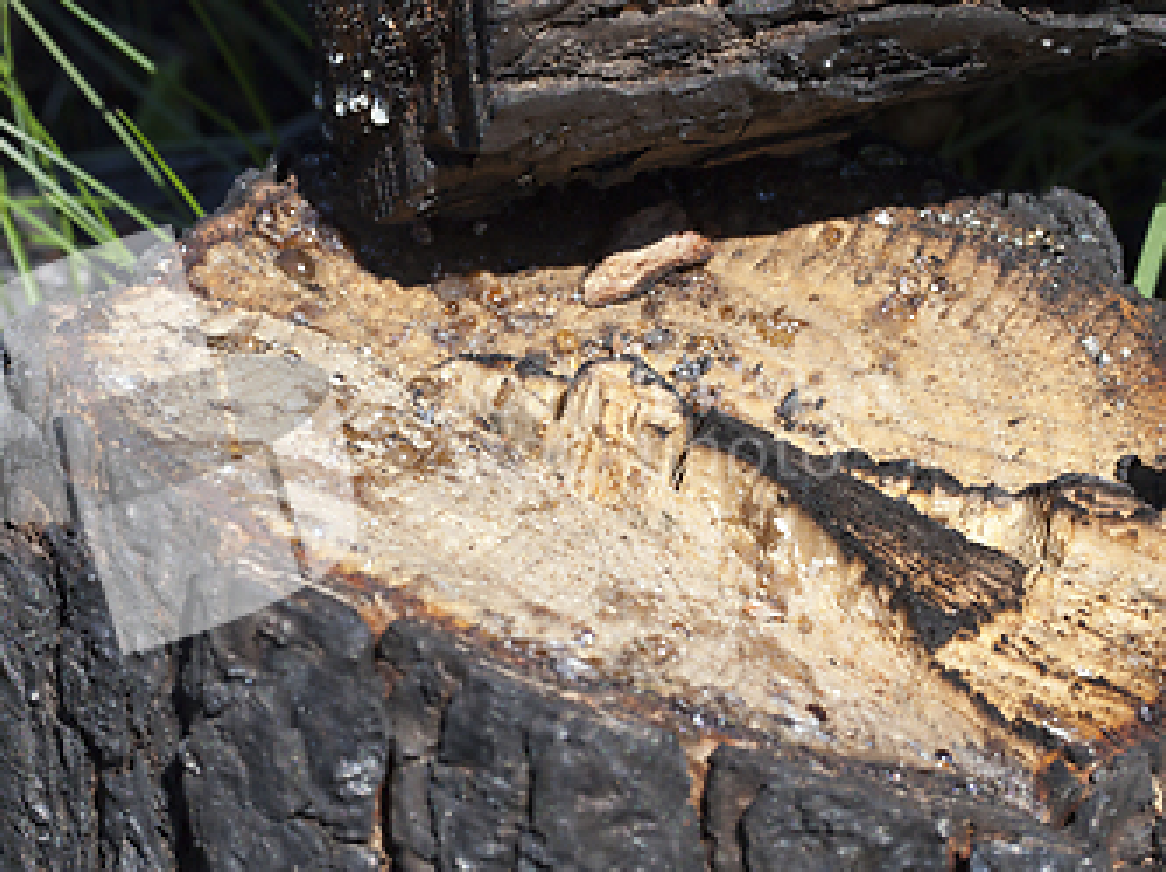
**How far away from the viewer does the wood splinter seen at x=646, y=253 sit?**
Around 44.9 cm.

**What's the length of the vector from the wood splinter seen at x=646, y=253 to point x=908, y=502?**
Around 9.7 cm.

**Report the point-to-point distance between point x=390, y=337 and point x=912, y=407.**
Around 13.2 cm.

